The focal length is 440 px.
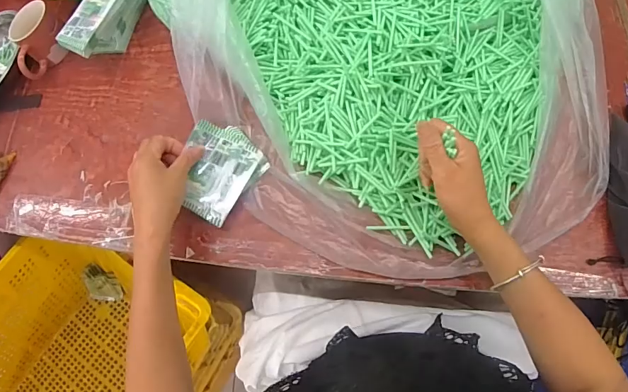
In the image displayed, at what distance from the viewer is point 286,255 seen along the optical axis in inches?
19.61

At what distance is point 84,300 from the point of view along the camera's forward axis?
93.4 cm

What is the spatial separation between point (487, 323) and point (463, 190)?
255mm

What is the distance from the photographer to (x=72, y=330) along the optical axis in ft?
2.94

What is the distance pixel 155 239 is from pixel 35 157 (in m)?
0.34

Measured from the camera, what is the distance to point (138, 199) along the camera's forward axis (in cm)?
44.9

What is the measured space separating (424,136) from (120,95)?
44.7 centimetres

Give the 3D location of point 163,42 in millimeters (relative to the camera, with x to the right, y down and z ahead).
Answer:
(-230, -236, 608)

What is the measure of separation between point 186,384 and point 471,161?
37.1cm

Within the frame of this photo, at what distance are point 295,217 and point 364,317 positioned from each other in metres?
0.18

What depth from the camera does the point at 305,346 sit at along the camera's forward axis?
0.55m

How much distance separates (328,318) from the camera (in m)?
0.57

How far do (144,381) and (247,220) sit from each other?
0.733 ft

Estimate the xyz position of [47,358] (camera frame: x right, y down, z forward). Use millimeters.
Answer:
(-648, 378, 849)

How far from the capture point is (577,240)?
1.525 ft

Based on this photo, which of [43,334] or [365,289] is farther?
[43,334]

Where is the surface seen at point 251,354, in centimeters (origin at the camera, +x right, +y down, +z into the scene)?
(-8.9, 22.1, 57.6)

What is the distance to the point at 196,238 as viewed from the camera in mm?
521

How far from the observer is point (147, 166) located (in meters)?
0.46
